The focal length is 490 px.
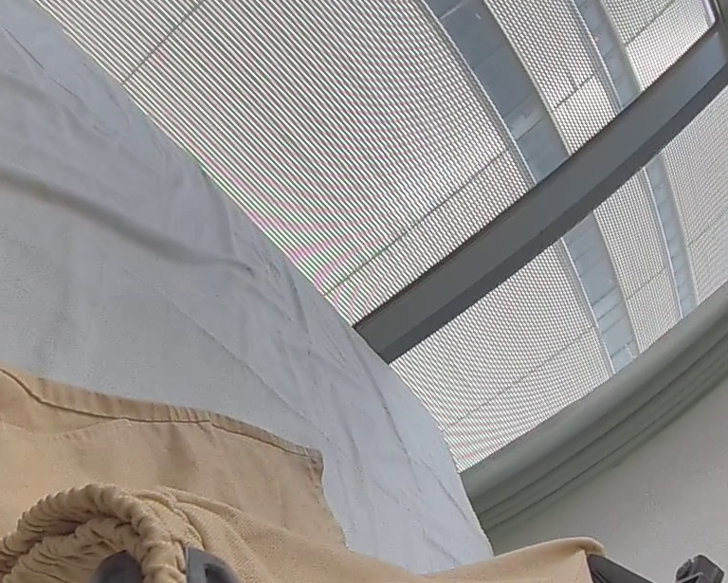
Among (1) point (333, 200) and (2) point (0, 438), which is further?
(1) point (333, 200)

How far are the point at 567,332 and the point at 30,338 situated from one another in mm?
1747

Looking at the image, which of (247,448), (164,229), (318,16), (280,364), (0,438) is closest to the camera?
(0,438)

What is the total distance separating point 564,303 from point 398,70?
0.920m

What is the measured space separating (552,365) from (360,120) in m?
1.095

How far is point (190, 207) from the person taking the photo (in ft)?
2.466

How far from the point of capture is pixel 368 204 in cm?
138.8

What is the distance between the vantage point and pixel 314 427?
630 mm

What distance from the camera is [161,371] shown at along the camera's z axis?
0.382m

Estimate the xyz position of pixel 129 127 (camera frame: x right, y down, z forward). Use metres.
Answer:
(-0.389, -0.296, 0.767)

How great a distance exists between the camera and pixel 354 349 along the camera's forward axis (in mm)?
1221

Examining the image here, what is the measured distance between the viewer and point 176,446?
12.73 inches

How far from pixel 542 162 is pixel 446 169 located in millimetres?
325

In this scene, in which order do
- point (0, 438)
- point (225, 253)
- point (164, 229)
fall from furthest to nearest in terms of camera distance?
1. point (225, 253)
2. point (164, 229)
3. point (0, 438)

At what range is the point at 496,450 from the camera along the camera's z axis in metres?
1.882

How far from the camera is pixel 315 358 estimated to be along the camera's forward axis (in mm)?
837

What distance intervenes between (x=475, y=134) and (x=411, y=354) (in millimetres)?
663

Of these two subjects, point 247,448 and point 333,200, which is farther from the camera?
point 333,200

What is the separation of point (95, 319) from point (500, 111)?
1.311 m

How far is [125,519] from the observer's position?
0.246 ft

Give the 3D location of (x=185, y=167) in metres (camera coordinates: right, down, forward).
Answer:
(-0.339, -0.251, 0.918)

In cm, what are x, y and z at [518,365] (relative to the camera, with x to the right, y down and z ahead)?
(53.2, 24.3, 175.7)

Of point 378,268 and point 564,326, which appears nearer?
point 378,268
